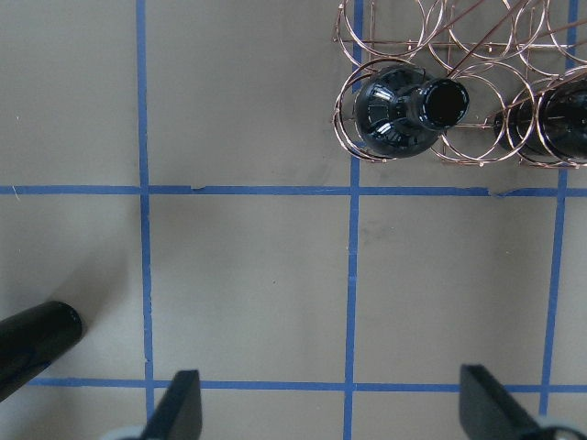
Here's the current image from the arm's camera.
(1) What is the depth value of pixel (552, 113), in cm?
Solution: 35.7 centimetres.
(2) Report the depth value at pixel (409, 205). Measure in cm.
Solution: 49.2 centimetres.
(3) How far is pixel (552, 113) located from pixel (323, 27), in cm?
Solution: 25.0 centimetres.
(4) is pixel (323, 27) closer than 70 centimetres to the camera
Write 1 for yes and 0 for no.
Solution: 1
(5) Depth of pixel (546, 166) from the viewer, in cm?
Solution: 46.8 centimetres.
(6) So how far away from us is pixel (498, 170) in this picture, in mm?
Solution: 486 millimetres.
